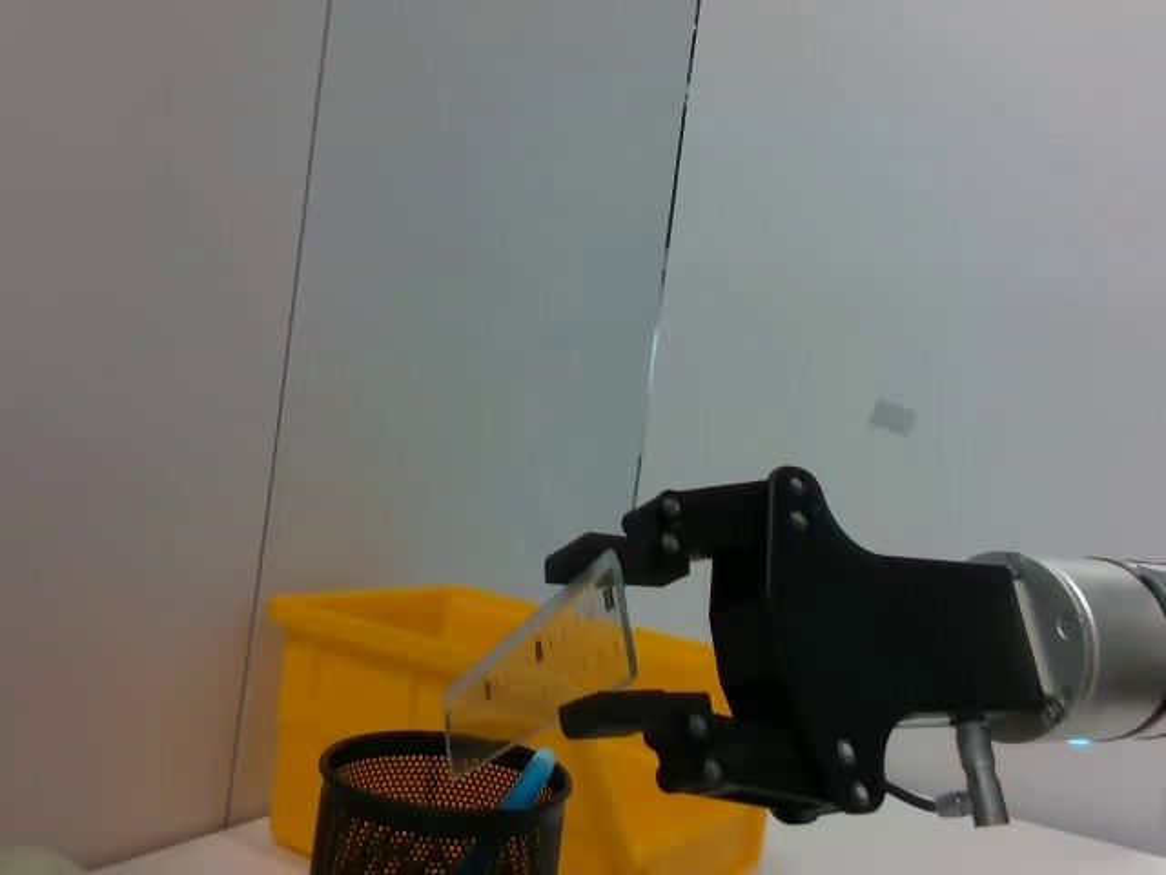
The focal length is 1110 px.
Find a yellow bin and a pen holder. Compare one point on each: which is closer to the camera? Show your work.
Yellow bin: pixel (370, 657), depth ≈ 51.3 cm
Pen holder: pixel (394, 815), depth ≈ 33.2 cm
Compare the depths: 33.2 < 51.3
Closer to the camera: pen holder
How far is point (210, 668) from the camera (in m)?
0.554
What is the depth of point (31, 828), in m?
0.479
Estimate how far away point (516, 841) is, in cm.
33.9
